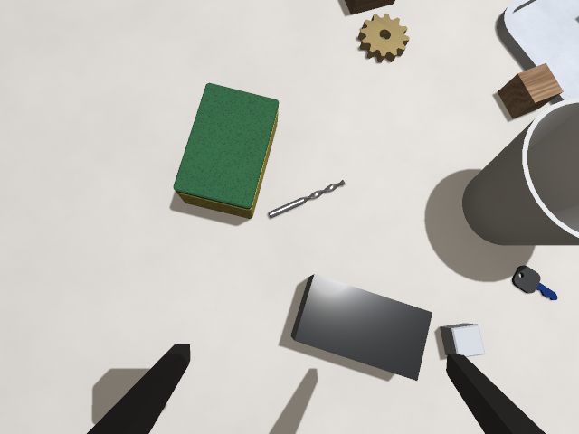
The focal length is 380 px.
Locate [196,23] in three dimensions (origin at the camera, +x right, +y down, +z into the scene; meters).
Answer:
(-0.082, -0.171, 0.334)

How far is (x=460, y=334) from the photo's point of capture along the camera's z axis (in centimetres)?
26.9

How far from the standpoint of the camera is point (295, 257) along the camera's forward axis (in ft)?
0.965

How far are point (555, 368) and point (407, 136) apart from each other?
0.700 ft

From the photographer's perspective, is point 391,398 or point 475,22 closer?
point 391,398

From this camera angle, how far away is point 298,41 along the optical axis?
0.336m

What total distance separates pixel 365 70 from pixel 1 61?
308mm

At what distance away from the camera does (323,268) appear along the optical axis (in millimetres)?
294

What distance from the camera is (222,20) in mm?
336

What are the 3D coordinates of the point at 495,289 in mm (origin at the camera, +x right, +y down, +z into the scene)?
(163, 58, 299)

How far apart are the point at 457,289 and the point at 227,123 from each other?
218 mm

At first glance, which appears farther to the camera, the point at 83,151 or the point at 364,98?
the point at 364,98

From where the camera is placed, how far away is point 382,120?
1.065ft

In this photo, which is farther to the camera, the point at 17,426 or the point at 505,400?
the point at 17,426

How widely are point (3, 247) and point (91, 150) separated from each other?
0.096m

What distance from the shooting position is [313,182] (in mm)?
309

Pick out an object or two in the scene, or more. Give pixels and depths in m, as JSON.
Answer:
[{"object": "block", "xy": [362, 326], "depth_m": 0.251}, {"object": "cube", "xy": [462, 339], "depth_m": 0.268}, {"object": "sponge", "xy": [227, 151], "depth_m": 0.269}, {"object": "gear", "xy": [385, 31], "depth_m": 0.335}, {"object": "key", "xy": [531, 282], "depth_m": 0.299}, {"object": "cup", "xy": [512, 194], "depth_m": 0.235}]

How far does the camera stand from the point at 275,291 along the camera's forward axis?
0.943 ft
